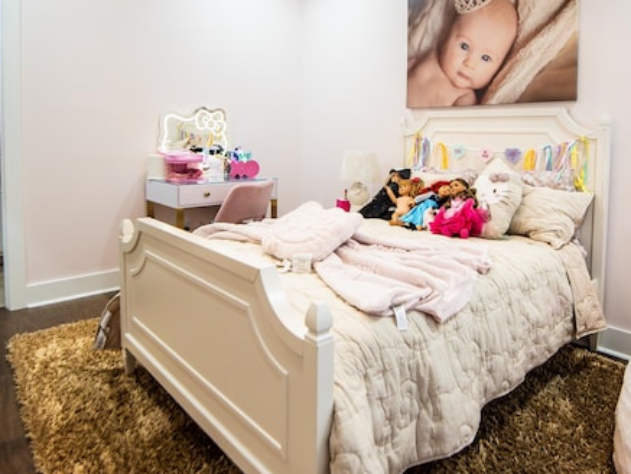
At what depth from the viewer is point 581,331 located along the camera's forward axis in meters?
2.44

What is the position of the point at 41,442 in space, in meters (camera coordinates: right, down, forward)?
(-1.02, 0.77, 2.02)

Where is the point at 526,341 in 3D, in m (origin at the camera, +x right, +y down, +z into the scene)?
(0.87, 0.43, 2.10)

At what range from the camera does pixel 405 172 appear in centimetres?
347

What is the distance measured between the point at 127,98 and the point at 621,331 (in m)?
3.53

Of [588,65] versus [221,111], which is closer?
[588,65]

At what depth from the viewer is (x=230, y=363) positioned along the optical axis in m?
1.64

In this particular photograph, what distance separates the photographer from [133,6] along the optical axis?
3.79 metres

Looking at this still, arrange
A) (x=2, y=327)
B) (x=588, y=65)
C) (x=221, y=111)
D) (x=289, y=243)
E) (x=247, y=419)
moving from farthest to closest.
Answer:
(x=221, y=111)
(x=2, y=327)
(x=588, y=65)
(x=289, y=243)
(x=247, y=419)

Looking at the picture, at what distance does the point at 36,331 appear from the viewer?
10.2 feet

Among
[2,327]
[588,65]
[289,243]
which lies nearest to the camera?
[289,243]

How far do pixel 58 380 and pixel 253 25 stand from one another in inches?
124

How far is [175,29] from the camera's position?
400 cm

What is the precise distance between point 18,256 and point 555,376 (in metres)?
3.30

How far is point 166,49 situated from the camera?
13.0 feet

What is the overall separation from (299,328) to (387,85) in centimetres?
300

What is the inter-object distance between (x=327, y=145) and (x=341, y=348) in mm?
3299

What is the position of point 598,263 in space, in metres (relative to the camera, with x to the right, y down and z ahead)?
(1.54, 0.15, 2.72)

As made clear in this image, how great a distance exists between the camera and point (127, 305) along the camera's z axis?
2.49 metres

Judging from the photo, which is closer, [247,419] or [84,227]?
[247,419]

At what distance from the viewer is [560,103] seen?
2844 millimetres

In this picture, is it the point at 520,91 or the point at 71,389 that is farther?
the point at 520,91

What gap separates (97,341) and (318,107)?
2.72 meters
